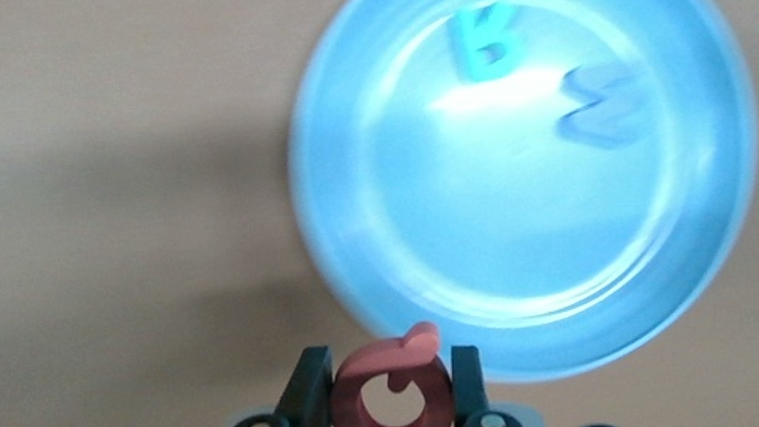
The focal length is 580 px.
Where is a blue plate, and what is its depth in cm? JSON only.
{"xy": [526, 138], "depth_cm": 26.1}
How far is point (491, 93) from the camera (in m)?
0.258
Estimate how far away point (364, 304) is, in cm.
24.6
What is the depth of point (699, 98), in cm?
25.7
